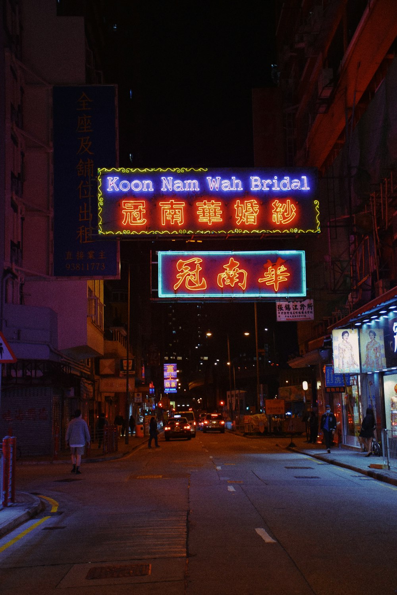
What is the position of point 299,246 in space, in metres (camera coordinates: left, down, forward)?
(-7.08, -3.59, 45.25)

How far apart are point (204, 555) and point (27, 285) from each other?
24.3 meters

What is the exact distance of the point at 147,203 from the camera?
1942 centimetres

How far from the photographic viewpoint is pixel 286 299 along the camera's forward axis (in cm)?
2031

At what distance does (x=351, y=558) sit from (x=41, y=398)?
23588mm

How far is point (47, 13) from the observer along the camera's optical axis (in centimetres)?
2967

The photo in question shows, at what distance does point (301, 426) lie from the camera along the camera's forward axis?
156 feet

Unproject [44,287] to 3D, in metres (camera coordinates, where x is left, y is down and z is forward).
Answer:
(7.32, -0.46, 30.73)

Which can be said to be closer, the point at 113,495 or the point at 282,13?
the point at 113,495

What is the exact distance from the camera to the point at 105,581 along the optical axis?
23.5 feet

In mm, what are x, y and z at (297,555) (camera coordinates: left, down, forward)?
(-1233, 3206, 8031)

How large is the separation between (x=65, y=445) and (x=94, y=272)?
14.3m

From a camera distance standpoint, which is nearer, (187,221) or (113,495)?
(113,495)

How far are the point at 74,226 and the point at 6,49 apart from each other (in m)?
8.80

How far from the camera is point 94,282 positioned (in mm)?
34906

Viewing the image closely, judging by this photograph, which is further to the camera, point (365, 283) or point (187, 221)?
point (365, 283)

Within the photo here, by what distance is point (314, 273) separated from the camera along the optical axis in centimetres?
3762

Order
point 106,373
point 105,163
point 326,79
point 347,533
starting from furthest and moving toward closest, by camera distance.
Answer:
point 106,373 > point 326,79 > point 105,163 > point 347,533

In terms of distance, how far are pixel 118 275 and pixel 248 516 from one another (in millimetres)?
11628

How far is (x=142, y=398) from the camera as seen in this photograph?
7762cm

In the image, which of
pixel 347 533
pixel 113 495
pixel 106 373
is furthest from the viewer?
pixel 106 373

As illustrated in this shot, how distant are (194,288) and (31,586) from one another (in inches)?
530

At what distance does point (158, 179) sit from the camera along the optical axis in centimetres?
1962
